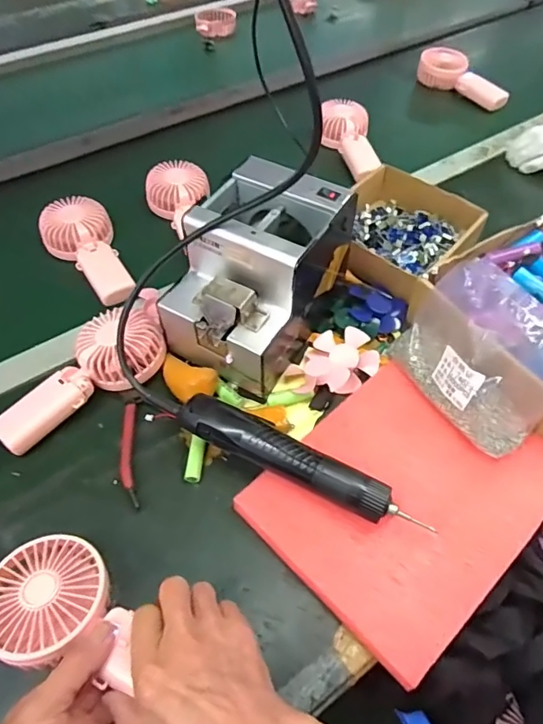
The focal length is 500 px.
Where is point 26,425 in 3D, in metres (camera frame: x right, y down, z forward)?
(-0.232, 0.060, 0.470)

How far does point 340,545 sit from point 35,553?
24.3 centimetres

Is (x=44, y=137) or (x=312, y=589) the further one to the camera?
(x=44, y=137)

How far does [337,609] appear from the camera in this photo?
0.40m

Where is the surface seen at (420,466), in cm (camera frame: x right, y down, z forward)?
(13.9, 9.7, 46.4)

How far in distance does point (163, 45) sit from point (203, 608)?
3.581 ft

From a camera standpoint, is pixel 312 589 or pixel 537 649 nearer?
pixel 312 589

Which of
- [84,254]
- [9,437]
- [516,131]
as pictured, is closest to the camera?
[9,437]

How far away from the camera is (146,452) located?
1.559ft

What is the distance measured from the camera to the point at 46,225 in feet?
2.06

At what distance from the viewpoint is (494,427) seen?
463 millimetres

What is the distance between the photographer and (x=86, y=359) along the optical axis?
496 mm

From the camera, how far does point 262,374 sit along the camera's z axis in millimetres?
475

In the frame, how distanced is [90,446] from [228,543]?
0.16 meters

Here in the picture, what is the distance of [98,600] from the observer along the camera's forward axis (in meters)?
0.36

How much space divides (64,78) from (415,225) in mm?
865

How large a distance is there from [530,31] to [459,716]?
4.283 feet

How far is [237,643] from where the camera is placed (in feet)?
1.05

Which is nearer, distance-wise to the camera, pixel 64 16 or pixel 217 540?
pixel 217 540

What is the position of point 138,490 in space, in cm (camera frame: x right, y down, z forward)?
(-12.2, 11.7, 45.3)

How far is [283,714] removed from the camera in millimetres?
285

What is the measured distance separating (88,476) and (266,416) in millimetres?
176

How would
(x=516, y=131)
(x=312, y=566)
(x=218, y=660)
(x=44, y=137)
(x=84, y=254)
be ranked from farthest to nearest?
(x=44, y=137) > (x=516, y=131) > (x=84, y=254) > (x=312, y=566) > (x=218, y=660)
